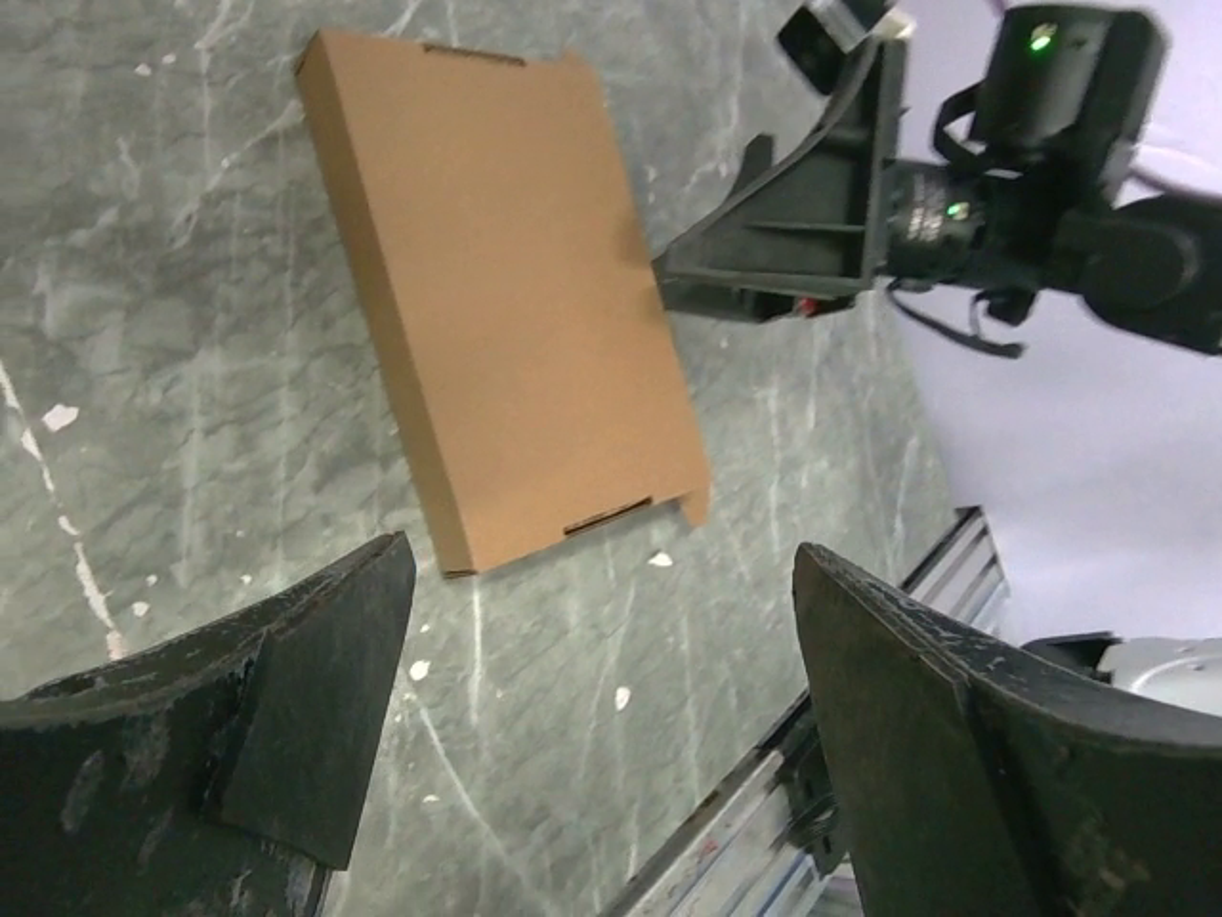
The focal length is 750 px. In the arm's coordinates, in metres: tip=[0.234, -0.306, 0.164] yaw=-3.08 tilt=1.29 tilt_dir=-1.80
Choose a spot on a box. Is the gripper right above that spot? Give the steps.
Box: pixel (499, 285)
Where the gripper would land: (305, 612)
Offset right in the image ≈ 0.046 m
Offset up in the image ≈ 0.127 m
Image right, in the arm's axes = (cos(yaw), sin(yaw)) = (cos(-3.08), sin(-3.08)) = (-0.998, -0.062)
Image up, in the arm's axes = (-sin(yaw), cos(yaw)) = (0.062, -0.998)
Move = offset right × image right + offset up × image up = 0.046 × (-0.998, -0.062) + 0.127 × (0.062, -0.998) = (-0.038, -0.130) m
Target = tip + move = (0.234, -0.306) + (-0.038, -0.130) = (0.196, -0.436) m
Distance to move = √((-0.038)² + (-0.130)²) = 0.135 m
Lined up (within 0.02 m)? 0.135 ≥ 0.02, so no
